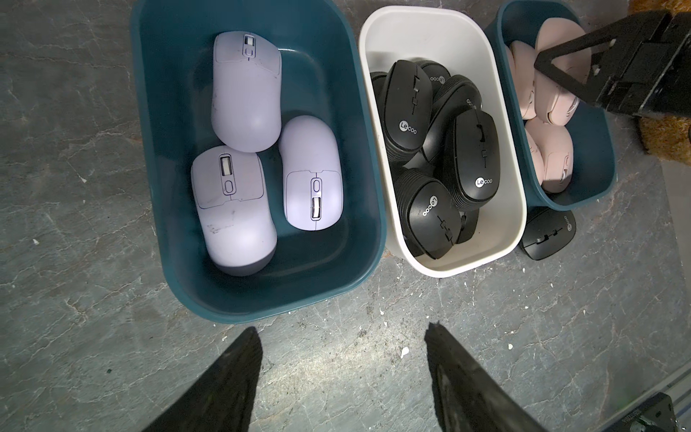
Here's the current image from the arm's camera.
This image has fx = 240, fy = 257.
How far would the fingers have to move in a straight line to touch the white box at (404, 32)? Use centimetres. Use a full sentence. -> The straight-line distance between the gripper tips and the white box is 28.5 cm.
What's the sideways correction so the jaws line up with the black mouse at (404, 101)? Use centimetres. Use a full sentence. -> In the left-right direction, the black mouse at (404, 101) is displaced from the claw by 5.7 cm right.
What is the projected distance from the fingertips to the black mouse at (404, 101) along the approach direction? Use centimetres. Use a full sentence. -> The forward offset of the black mouse at (404, 101) from the gripper's fingertips along the approach axis is 18.6 cm.
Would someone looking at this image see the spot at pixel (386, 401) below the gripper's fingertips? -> Yes.
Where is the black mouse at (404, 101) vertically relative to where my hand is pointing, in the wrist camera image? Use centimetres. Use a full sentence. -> From the hand camera's perspective, the black mouse at (404, 101) is offset from the gripper centerline by 6.7 cm up.
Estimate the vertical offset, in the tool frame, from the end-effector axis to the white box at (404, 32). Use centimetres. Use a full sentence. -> In the gripper frame, the vertical correction needed to align with the white box at (404, 32) is 12.7 cm up.
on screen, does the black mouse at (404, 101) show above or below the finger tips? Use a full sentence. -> The black mouse at (404, 101) appears above the finger tips in the picture.
